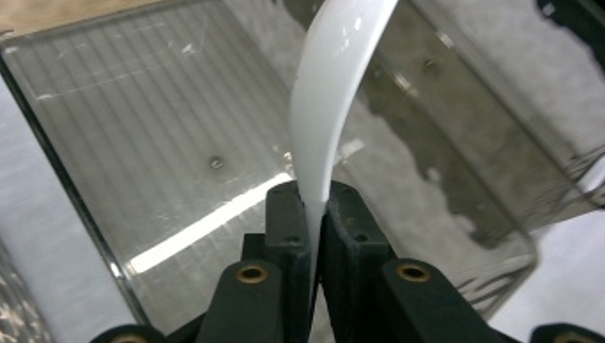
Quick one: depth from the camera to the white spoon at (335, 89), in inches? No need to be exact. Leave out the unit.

4

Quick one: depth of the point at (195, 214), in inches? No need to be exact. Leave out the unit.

8

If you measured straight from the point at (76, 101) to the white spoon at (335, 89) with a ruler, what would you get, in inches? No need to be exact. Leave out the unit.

7

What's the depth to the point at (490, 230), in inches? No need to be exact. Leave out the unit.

11

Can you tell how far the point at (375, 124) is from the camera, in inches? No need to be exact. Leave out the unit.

11

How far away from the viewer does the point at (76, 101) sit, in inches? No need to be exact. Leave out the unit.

8

